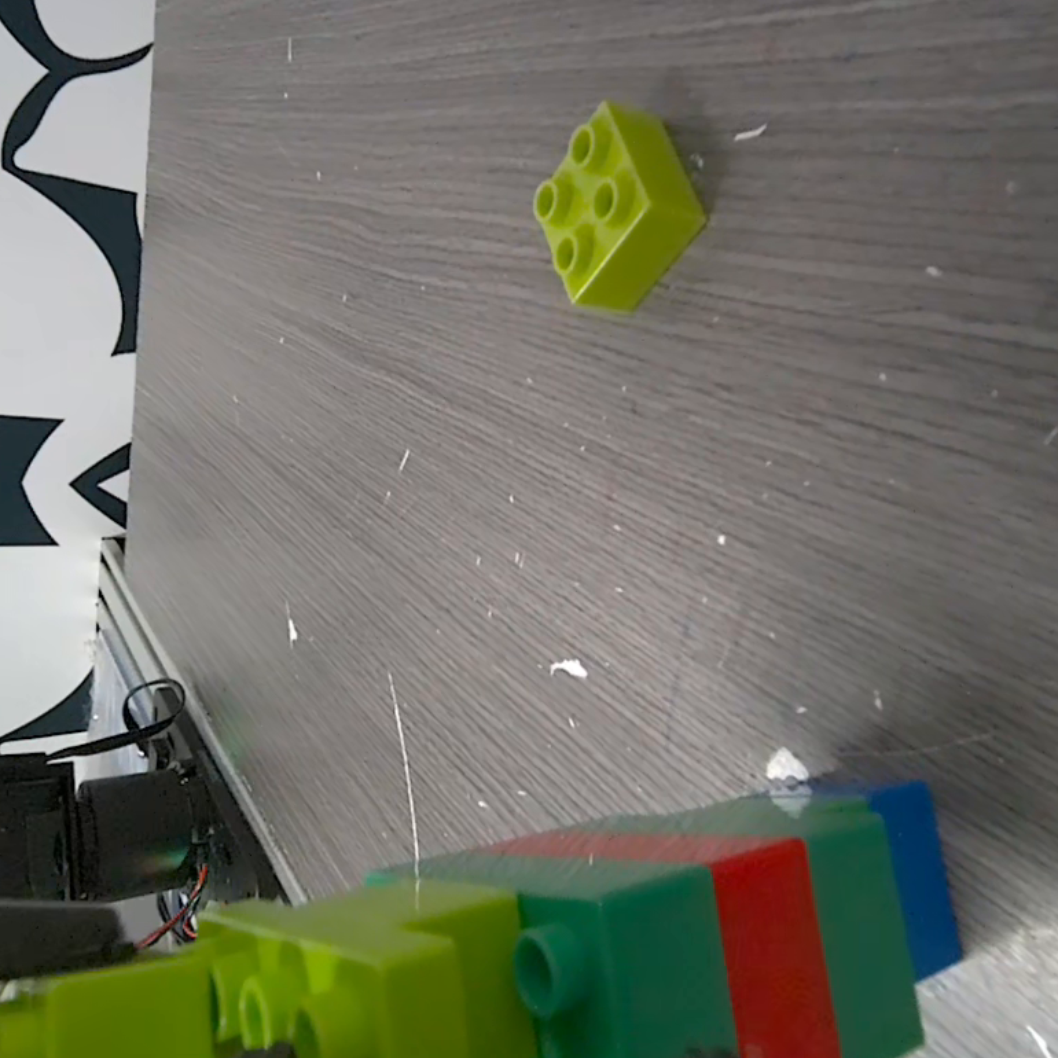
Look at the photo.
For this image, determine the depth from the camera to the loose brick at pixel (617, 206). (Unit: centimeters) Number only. 21.3
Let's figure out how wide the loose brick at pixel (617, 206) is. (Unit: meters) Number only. 0.038
